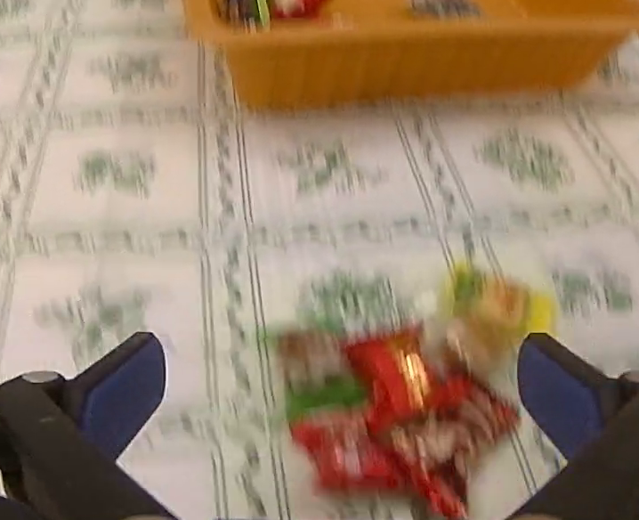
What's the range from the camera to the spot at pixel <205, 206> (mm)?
Around 289 millimetres.
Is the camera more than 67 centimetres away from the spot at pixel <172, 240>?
No.
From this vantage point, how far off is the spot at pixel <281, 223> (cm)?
Around 28.6 centimetres.
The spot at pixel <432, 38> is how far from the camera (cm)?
Around 30.7 centimetres.
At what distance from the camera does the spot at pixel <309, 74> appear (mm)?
Around 314 millimetres.
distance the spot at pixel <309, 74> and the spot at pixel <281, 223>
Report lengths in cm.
Around 8.0 centimetres.
